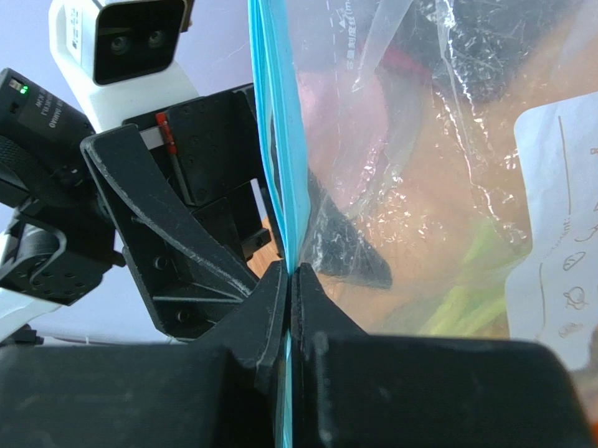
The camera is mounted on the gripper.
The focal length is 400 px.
How far back from the lens is point (173, 238) (cm)? Digits only.
15.6
How far back from the lens is point (7, 48) (cm)? Digits only.
62.2
How far back from the lens is point (194, 73) (cm)? Digits only.
66.1
How far back from the lens is point (113, 192) (cm)? Digits only.
16.4
How far back from the lens is point (207, 137) (cm)? Digits only.
19.8
How far back from the lens is point (294, 321) (cm)? Digits only.
9.3
How far is point (173, 238) to point (207, 137) (cm)? Digits only.
6.4
